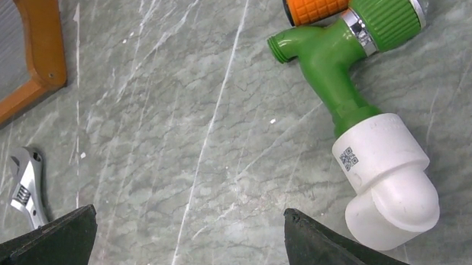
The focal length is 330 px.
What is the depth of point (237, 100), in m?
0.255
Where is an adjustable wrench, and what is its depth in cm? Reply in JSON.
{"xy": [26, 160], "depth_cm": 36.7}
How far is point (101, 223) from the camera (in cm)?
31.9
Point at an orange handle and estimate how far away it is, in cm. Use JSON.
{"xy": [302, 8], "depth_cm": 20.9}
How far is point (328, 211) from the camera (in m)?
0.213
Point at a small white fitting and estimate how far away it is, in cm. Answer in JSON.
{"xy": [392, 210], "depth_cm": 15.6}
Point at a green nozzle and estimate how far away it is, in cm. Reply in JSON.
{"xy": [383, 17], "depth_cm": 17.5}
